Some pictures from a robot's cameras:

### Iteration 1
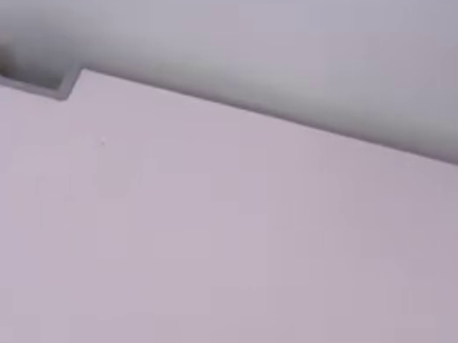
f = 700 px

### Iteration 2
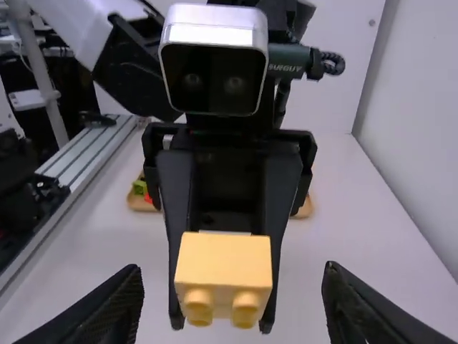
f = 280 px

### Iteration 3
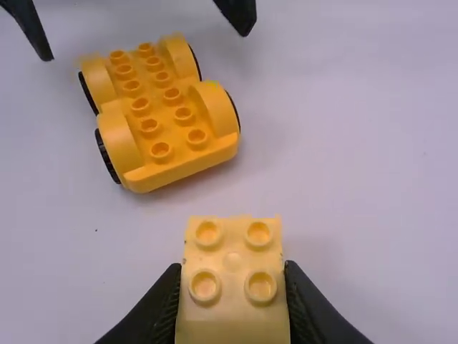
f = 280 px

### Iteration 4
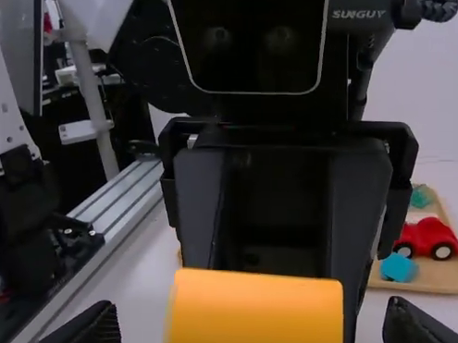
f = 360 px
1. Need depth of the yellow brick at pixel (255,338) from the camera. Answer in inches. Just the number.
2.4
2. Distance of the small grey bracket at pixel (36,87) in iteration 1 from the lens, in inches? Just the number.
18.9
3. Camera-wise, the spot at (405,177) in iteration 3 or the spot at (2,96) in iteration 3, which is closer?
spot at (405,177) in iteration 3
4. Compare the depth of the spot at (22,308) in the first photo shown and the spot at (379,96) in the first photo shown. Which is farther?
spot at (379,96) in the first photo shown
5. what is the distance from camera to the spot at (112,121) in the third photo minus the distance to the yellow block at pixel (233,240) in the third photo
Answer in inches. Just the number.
0.8
